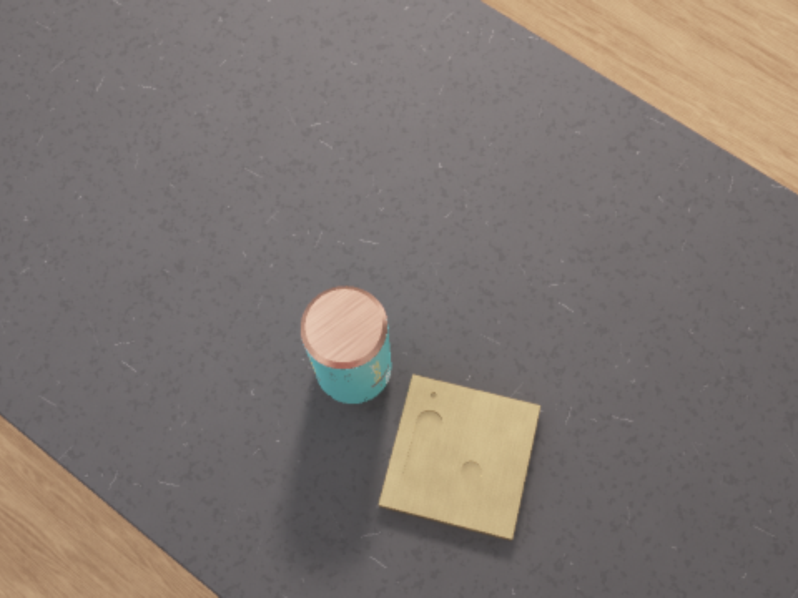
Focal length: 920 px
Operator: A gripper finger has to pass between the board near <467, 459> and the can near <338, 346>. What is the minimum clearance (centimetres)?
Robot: about 1.9 cm
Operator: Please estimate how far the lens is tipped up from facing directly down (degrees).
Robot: about 20°
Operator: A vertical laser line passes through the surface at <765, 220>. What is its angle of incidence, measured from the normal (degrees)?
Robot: about 0°
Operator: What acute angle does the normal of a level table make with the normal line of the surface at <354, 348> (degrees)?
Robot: about 0°
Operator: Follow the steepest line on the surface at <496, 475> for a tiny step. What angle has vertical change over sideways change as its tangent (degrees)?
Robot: about 0°
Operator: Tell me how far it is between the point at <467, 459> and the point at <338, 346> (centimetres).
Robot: about 16.2 cm
